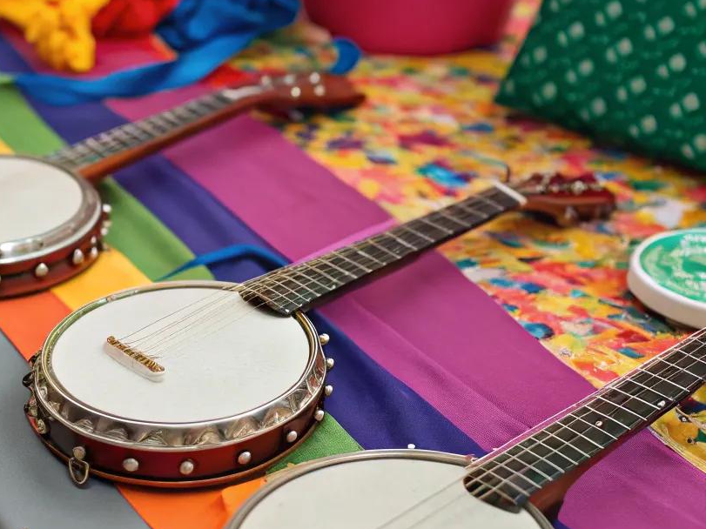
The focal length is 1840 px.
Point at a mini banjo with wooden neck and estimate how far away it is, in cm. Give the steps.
Pixel: (229, 351)
Endpoints: (44, 440), (594, 179)
Size in pixels = √((594 − 44)² + (440 − 179)²) = 609 px
Real size ≈ 30.8 cm
Depth = focal length × real size ÷ size in pixels = 1840 × 30.8 ÷ 609 = 93.1 cm
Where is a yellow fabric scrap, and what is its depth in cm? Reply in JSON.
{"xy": [50, 16], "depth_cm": 127.6}
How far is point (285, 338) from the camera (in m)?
0.954
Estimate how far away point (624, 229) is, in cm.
110.8
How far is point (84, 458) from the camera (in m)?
0.909
